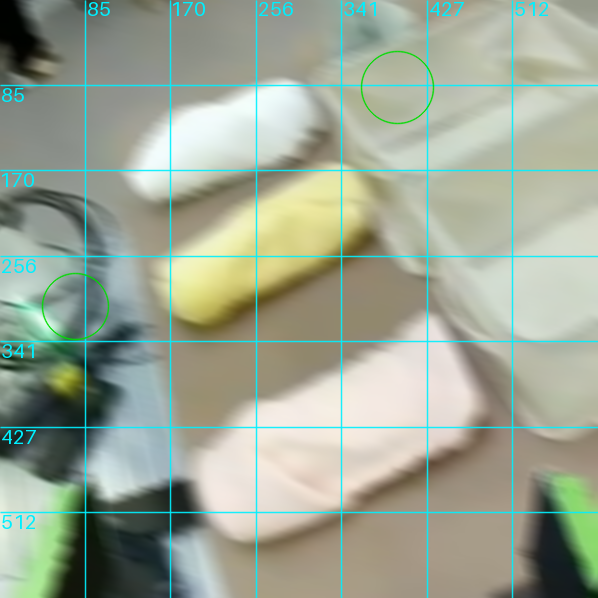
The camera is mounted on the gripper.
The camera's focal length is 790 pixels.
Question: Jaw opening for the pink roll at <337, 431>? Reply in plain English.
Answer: The pink roll at <337, 431> is approximately 9.9 cm in width.

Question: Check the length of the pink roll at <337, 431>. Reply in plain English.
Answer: The real-world length of the pink roll at <337, 431> comes to approximately 23.6 cm.

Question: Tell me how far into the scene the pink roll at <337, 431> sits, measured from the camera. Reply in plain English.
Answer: The camera sees the pink roll at <337, 431> at a depth of 59.9 cm.

